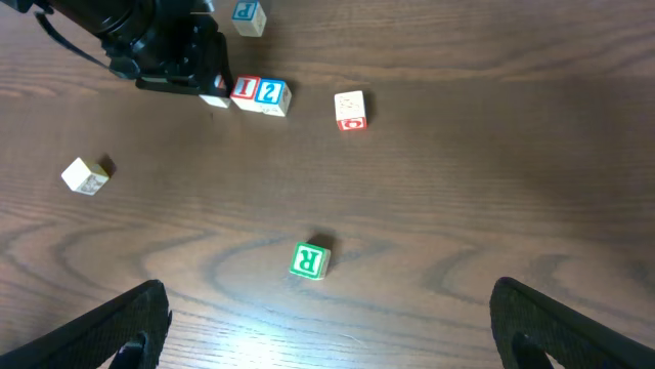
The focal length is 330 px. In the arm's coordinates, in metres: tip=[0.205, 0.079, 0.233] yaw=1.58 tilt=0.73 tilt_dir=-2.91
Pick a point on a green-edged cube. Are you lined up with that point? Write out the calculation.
Green-edged cube: at (310, 260)
Going straight down, the gripper lands at: (374, 286)
Gap right in the picture ≈ -0.057 m
Gap up in the picture ≈ 0.024 m
Picture right, in the arm's axes = (cos(yaw), sin(yaw)) = (cos(1.58), sin(1.58)) = (-0.009, 1.000)
Picture up, in the arm's axes = (-sin(yaw), cos(yaw)) = (-1.000, -0.009)
Move = gap right * picture right + gap up * picture up = -0.057 * (-0.009, 1.000) + 0.024 * (-1.000, -0.009) = (-0.023, -0.057) m
New position = tip + move = (0.205, 0.079) + (-0.023, -0.057) = (0.182, 0.022) m
Distance to move = sqrt((-0.023)^2 + (-0.057)^2) = 0.061 m
Lined up (within 0.02 m)? 0.061 >= 0.02, so no
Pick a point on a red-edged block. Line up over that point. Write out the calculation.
Red-edged block: at (247, 85)
Going straight down, the gripper lands at: (374, 286)
Gap right in the picture ≈ -0.132 m
Gap up in the picture ≈ 0.216 m
Picture right, in the arm's axes = (cos(yaw), sin(yaw)) = (cos(1.58), sin(1.58)) = (-0.009, 1.000)
Picture up, in the arm's axes = (-sin(yaw), cos(yaw)) = (-1.000, -0.009)
Move = gap right * picture right + gap up * picture up = -0.132 * (-0.009, 1.000) + 0.216 * (-1.000, -0.009) = (-0.215, -0.134) m
New position = tip + move = (0.205, 0.079) + (-0.215, -0.134) = (-0.010, -0.055) m
Distance to move = sqrt((-0.215)^2 + (-0.134)^2) = 0.253 m
Lined up to begin with (within 0.02 m)? 0.253 >= 0.02, so no
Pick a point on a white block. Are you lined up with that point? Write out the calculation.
White block: at (85, 177)
Going straight down, the gripper lands at: (374, 286)
Gap right in the picture ≈ -0.332 m
Gap up in the picture ≈ 0.120 m
Picture right, in the arm's axes = (cos(yaw), sin(yaw)) = (cos(1.58), sin(1.58)) = (-0.009, 1.000)
Picture up, in the arm's axes = (-sin(yaw), cos(yaw)) = (-1.000, -0.009)
Move = gap right * picture right + gap up * picture up = -0.332 * (-0.009, 1.000) + 0.120 * (-1.000, -0.009) = (-0.117, -0.333) m
New position = tip + move = (0.205, 0.079) + (-0.117, -0.333) = (0.088, -0.254) m
Distance to move = sqrt((-0.117)^2 + (-0.333)^2) = 0.353 m
Lined up (within 0.02 m)? 0.353 >= 0.02, so no
